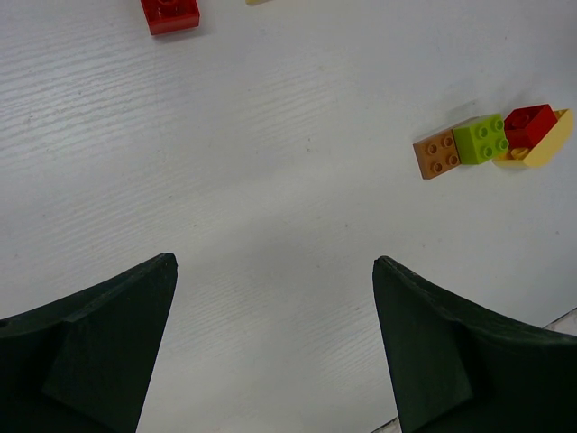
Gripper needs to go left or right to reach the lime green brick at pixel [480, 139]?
right
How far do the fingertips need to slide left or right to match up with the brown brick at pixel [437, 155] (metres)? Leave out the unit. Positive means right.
0.131
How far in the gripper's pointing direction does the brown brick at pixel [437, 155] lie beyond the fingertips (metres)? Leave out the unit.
0.145
